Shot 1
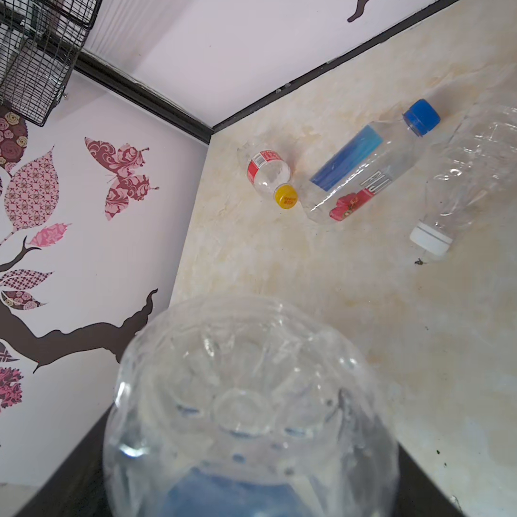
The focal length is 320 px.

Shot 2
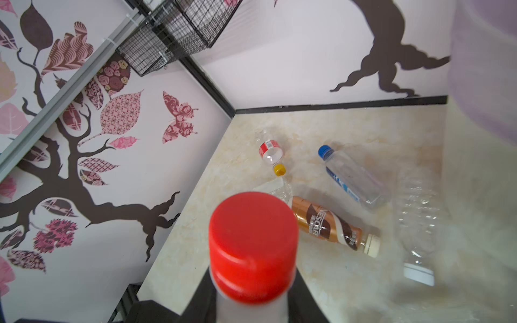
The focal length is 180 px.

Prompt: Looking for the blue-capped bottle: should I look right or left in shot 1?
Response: right

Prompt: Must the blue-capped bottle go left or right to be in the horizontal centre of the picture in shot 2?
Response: left

